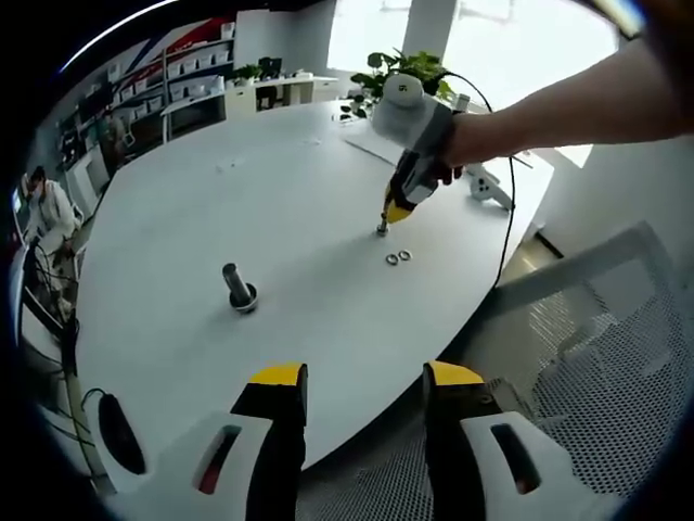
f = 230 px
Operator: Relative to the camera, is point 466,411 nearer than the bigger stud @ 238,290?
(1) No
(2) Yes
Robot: (2)
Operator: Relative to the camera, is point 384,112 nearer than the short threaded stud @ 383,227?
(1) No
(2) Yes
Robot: (2)
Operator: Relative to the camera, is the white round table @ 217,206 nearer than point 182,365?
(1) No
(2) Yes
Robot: (1)
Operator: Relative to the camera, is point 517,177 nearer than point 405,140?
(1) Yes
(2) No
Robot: (2)
